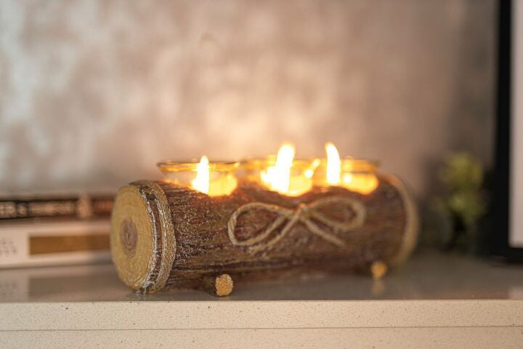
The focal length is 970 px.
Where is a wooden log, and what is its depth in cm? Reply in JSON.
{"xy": [254, 232], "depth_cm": 64.3}
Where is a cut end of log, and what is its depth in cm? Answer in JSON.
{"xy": [141, 237], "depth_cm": 62.0}
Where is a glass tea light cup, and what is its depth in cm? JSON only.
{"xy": [202, 175], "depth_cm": 64.7}
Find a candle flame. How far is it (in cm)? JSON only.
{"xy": [280, 170], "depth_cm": 68.0}
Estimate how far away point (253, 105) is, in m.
0.80
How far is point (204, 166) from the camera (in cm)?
64.6
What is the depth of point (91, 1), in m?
0.76
